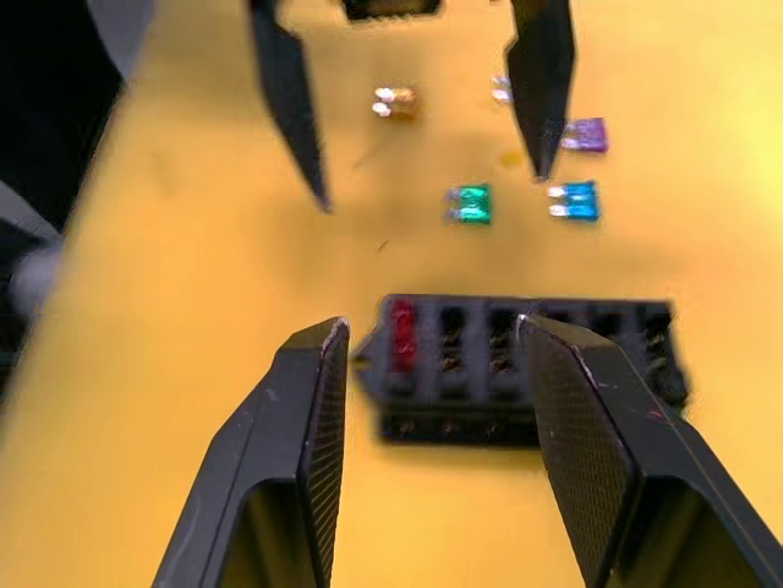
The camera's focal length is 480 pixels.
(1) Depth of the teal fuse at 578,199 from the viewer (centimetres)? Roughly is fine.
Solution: Somewhere near 20 cm.
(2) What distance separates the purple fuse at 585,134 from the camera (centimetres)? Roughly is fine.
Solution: Looks like 22 cm.
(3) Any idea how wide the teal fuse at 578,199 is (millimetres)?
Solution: About 16 mm.
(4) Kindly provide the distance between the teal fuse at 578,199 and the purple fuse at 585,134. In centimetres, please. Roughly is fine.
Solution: Somewhere around 4 cm.
